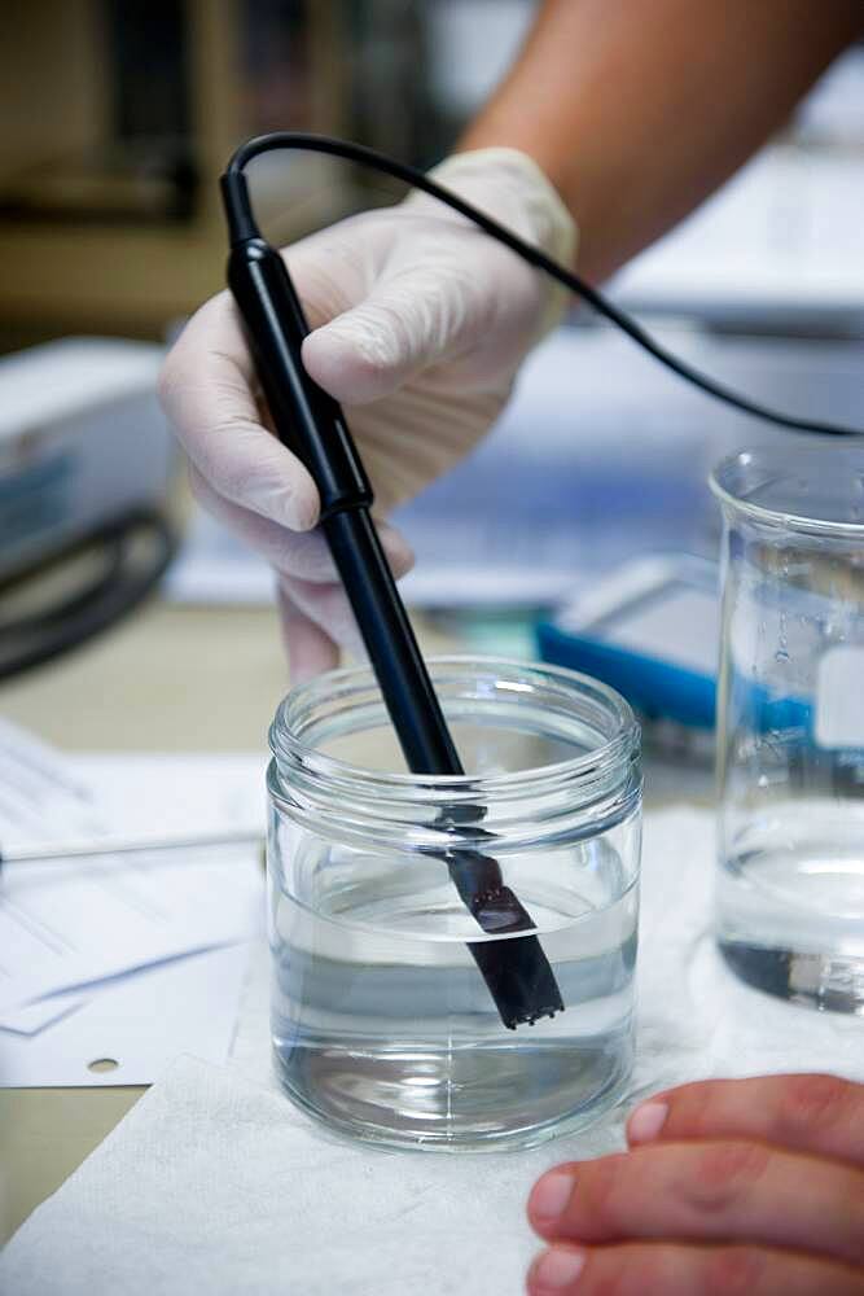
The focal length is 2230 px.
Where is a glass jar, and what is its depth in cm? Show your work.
Pixel: (412, 922)
Opposite edges: (432, 1147), (474, 661)
Size in pixels = √((474 - 432)² + (1147 - 661)²) = 488 px
True size ≈ 9.4 cm
Depth = focal length · true size / size in pixels = 2230 · 9.4 / 488 = 43.0 cm
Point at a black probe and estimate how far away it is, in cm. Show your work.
Pixel: (378, 600)
Opposite edges: (223, 179), (527, 1021)
Size in pixels = √((527 - 223)² + (1021 - 179)²) = 895 px
True size ≈ 18.7 cm
Depth = focal length · true size / size in pixels = 2230 · 18.7 / 895 = 46.6 cm
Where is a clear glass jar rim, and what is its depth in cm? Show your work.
Pixel: (456, 780)
Opposite edges: (270, 736), (637, 729)
Size in pixels = √((637 - 270)² + (736 - 729)²) = 367 px
True size ≈ 7.2 cm
Depth = focal length · true size / size in pixels = 2230 · 7.2 / 367 = 43.7 cm
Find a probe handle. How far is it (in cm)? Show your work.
Pixel: (293, 381)
Opposite edges: (241, 244), (345, 508)
Size in pixels = √((345 - 241)² + (508 - 244)²) = 284 px
True size ≈ 6.1 cm
Depth = focal length · true size / size in pixels = 2230 · 6.1 / 284 = 47.9 cm
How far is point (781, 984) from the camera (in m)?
0.475
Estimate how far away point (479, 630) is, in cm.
70.9
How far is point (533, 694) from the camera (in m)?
0.478
